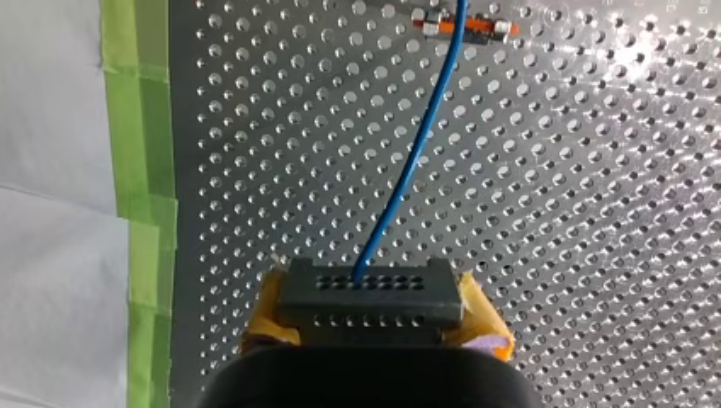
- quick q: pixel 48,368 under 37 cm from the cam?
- no
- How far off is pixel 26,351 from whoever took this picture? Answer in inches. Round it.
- 20 in
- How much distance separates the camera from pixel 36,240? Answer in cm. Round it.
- 45 cm
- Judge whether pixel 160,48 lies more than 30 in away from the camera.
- no
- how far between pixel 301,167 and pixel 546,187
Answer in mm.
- 186 mm
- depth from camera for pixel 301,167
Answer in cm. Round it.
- 40 cm
